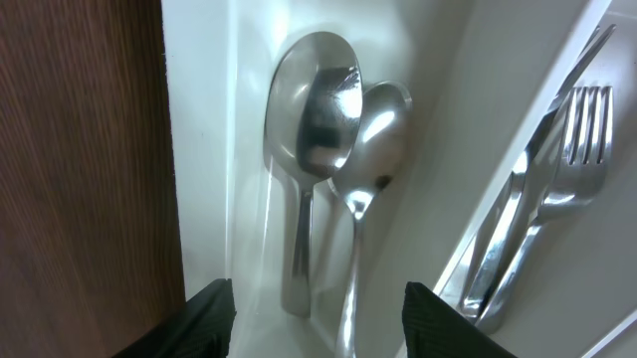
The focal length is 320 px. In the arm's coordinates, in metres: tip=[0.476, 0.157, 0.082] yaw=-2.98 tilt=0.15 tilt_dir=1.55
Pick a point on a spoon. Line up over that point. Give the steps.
Spoon: at (315, 100)
Where the gripper would land: (320, 167)
Gap right in the picture ≈ -0.003 m
Gap up in the picture ≈ 0.032 m
Picture right, in the arm's axes = (cos(yaw), sin(yaw)) = (cos(-2.98), sin(-2.98)) = (-0.987, -0.161)
Picture up, in the arm's axes = (-sin(yaw), cos(yaw)) = (0.161, -0.987)
Move = gap right · picture right + gap up · picture up = -0.003 · (-0.987, -0.161) + 0.032 · (0.161, -0.987) = (0.008, -0.031) m
Goal = tip + move = (0.476, 0.157) + (0.008, -0.031) = (0.484, 0.126) m
Length of the move = √(0.008² + (-0.031)²) = 0.032 m
Lined up to begin with (within 0.02 m)? 0.032 ≥ 0.02, so no
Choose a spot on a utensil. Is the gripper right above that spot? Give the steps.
Utensil: at (573, 188)
Where the gripper would land: (320, 167)
Gap right in the picture ≈ 0.128 m
Gap up in the picture ≈ -0.010 m
Picture right, in the arm's axes = (cos(yaw), sin(yaw)) = (cos(-2.98), sin(-2.98)) = (-0.987, -0.161)
Picture up, in the arm's axes = (-sin(yaw), cos(yaw)) = (0.161, -0.987)
Move = gap right · picture right + gap up · picture up = 0.128 · (-0.987, -0.161) + (-0.010) · (0.161, -0.987) = (-0.128, -0.011) m
Goal = tip + move = (0.476, 0.157) + (-0.128, -0.011) = (0.348, 0.146) m
Length of the move = √((-0.128)² + (-0.011)²) = 0.128 m
Lined up (within 0.02 m)? 0.128 ≥ 0.02, so no
